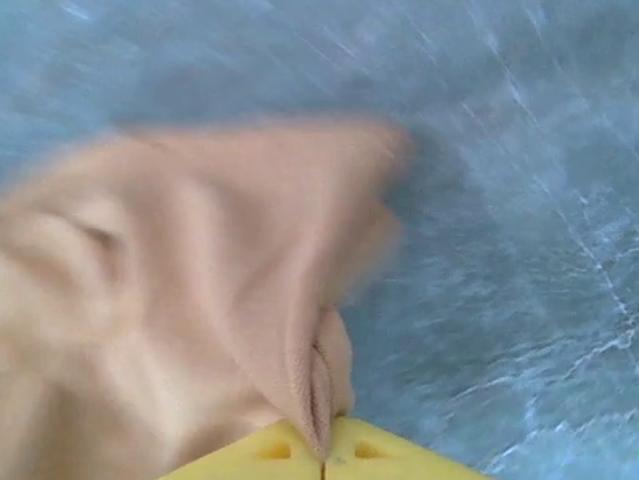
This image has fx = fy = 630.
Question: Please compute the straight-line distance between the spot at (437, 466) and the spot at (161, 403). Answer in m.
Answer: Looks like 0.134m.

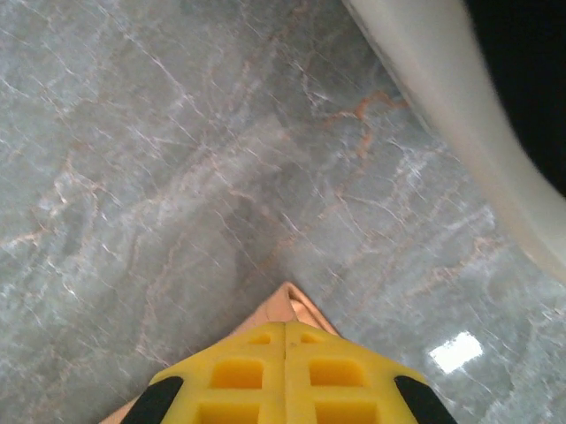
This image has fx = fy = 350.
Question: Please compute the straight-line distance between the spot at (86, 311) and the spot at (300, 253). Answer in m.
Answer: Looks like 0.105m.

